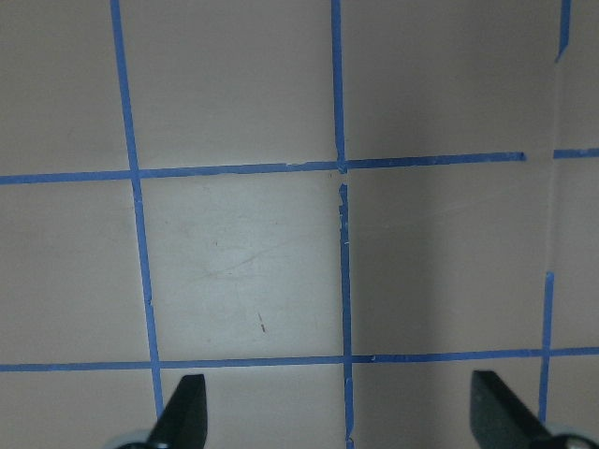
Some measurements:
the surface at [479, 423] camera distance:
13.8cm
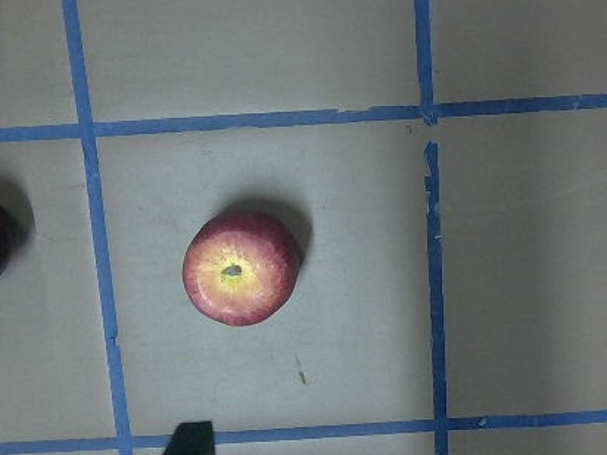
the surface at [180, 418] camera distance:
53.9cm
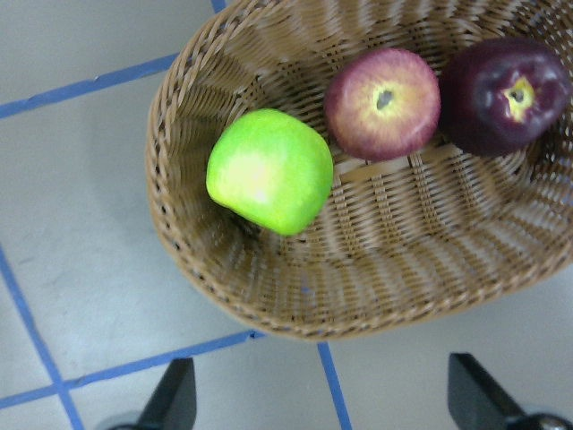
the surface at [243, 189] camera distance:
24.3cm
